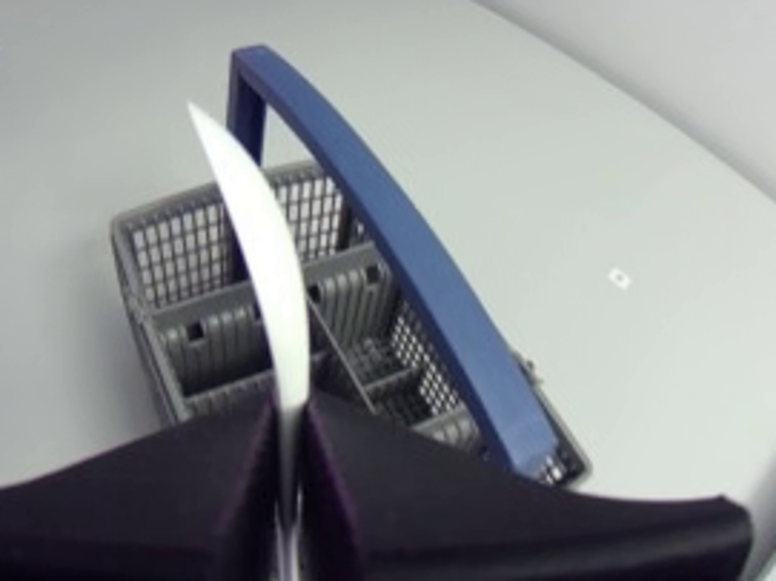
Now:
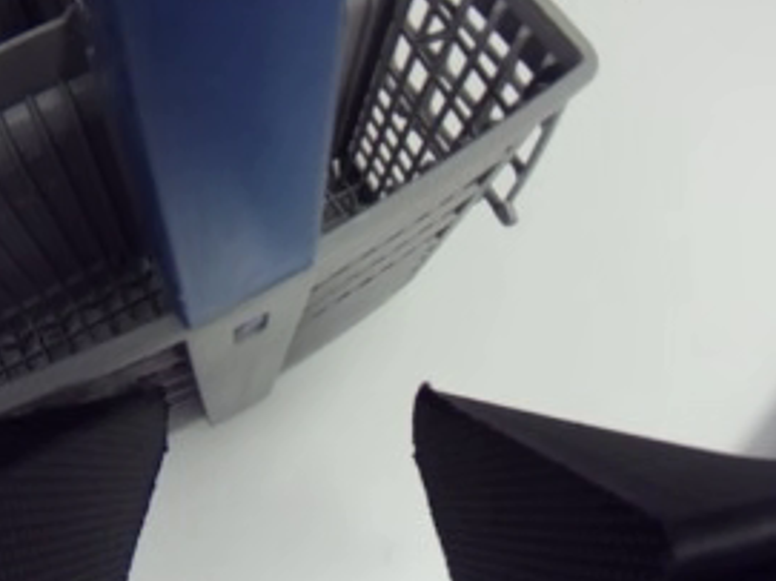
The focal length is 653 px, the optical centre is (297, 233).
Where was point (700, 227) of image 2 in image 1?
[667, 438]
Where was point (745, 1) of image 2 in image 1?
[701, 269]
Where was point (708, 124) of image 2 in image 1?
[672, 371]
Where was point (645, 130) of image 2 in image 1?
[631, 385]
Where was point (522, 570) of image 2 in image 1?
on the gripper
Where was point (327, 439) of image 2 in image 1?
hidden
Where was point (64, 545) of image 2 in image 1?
on the gripper
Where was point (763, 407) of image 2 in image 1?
hidden
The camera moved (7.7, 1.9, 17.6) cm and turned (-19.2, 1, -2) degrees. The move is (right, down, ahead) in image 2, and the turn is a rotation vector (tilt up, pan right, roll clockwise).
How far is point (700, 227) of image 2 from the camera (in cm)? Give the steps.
In image 1: (667, 438)
Lens distortion: too large to triangulate
Depth by eye ~ 23.4 cm
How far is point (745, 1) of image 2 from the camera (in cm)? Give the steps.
In image 1: (701, 269)
Lens distortion: too large to triangulate
Depth by eye ~ 30.2 cm
